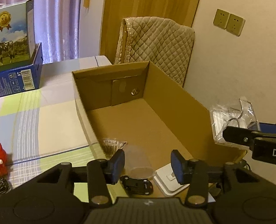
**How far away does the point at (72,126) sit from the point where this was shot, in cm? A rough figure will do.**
40 centimetres

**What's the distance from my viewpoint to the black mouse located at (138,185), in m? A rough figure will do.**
0.29 metres

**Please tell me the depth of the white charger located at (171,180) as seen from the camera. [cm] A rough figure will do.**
29 centimetres

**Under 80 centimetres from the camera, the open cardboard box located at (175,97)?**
yes

